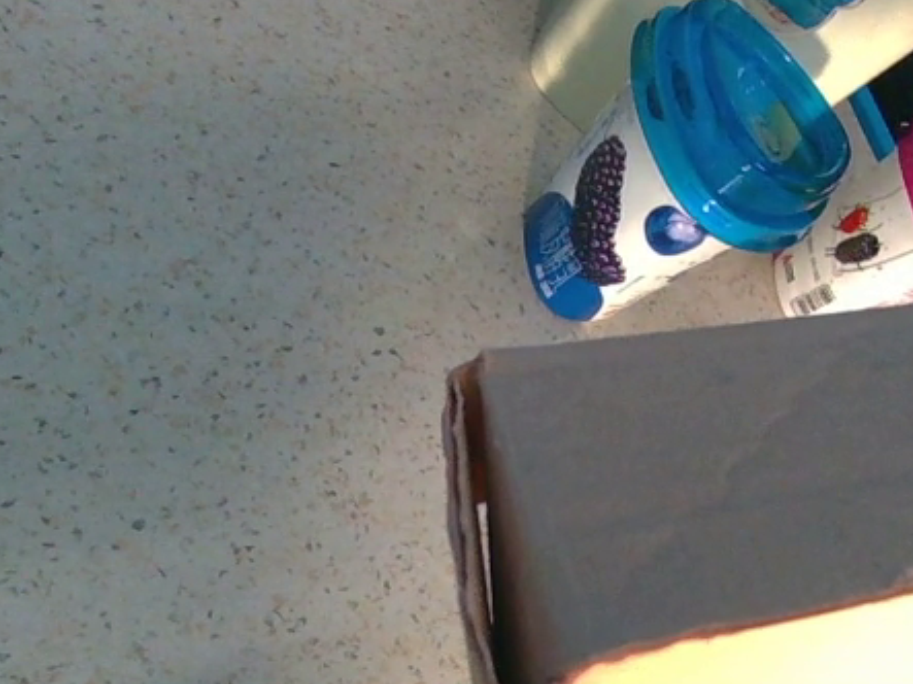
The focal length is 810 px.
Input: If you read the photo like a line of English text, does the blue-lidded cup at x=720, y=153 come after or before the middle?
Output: after
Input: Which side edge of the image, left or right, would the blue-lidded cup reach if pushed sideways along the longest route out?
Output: left
